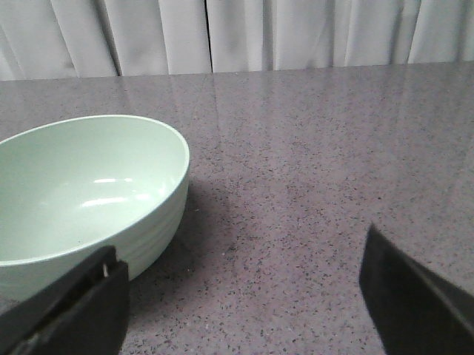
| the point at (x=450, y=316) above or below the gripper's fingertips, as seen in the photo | Below |
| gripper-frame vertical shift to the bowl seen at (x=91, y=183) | Down by 0.079 m |
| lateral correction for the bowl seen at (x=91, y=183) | Left |
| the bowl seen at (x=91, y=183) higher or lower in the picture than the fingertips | Higher |
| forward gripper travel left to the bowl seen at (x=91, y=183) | 0.258 m |
